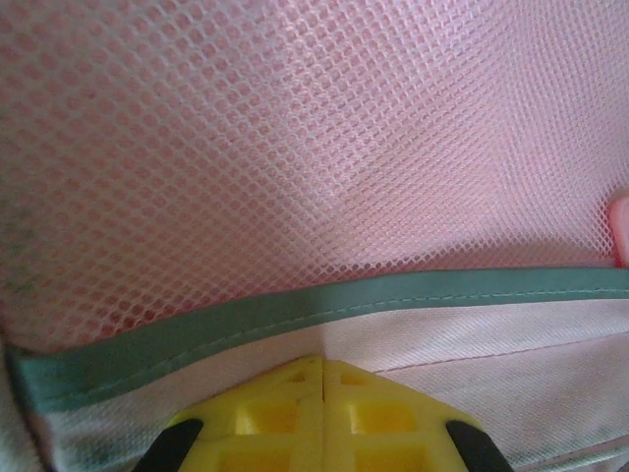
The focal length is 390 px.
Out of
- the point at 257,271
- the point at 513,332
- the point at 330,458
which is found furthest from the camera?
the point at 513,332

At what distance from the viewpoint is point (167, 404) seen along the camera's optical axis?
77 millimetres

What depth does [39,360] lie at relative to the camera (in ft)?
0.220

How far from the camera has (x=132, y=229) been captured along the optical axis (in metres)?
0.067

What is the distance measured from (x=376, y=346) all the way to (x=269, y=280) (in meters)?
0.033

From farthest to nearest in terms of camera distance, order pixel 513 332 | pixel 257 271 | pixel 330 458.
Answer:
pixel 513 332 → pixel 257 271 → pixel 330 458

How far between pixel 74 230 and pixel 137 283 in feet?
0.045

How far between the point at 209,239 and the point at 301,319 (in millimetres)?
26

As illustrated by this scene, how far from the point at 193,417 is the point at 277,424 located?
15 millimetres

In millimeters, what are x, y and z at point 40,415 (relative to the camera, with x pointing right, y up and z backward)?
(-50, -32, -70)

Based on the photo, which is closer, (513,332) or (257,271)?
(257,271)

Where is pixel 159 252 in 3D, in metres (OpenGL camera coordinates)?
(-0.027, -0.003, -0.070)

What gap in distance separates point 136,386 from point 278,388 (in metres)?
0.028

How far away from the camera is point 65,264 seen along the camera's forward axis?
0.211ft

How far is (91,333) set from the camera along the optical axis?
0.069 metres

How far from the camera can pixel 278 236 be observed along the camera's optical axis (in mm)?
75

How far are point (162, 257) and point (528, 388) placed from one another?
109 millimetres

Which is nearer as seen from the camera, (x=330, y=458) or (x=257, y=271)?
(x=330, y=458)

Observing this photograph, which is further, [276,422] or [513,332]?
[513,332]

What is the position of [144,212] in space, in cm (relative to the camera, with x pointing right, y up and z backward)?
(-2.9, 0.4, -6.7)

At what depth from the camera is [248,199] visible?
0.072 metres

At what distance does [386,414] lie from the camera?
0.070 meters

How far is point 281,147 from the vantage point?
0.072 meters
